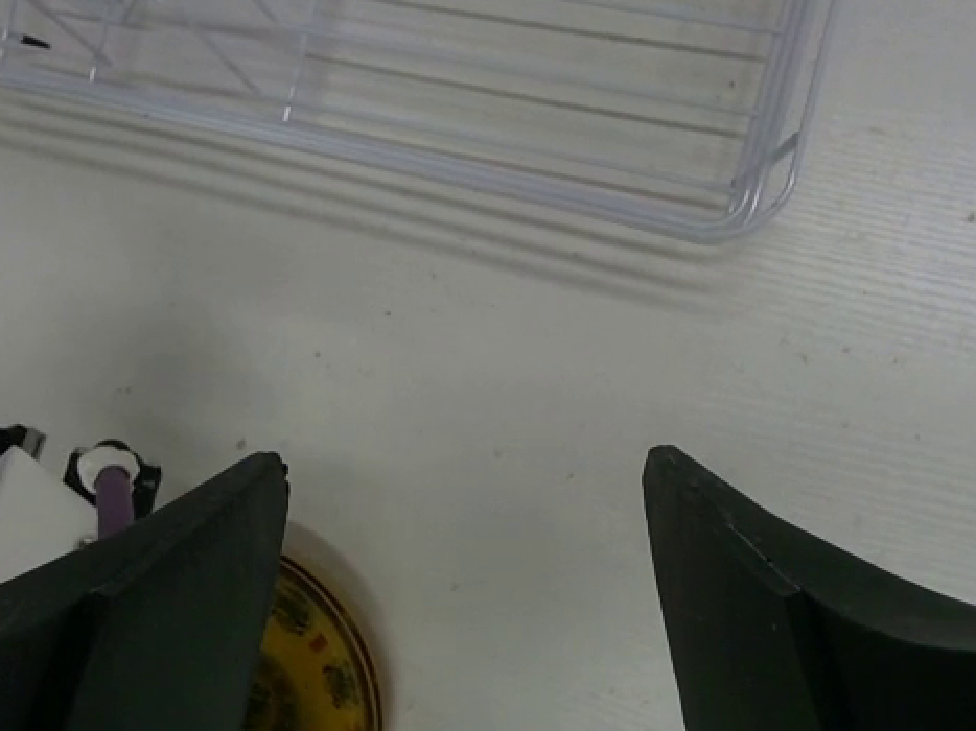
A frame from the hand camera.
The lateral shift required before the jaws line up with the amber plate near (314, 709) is 76 millimeters left.
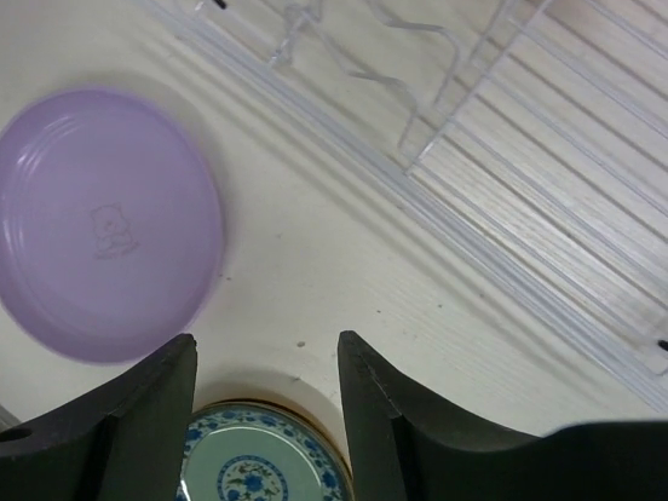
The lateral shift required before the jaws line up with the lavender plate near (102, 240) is 132 millimeters left.
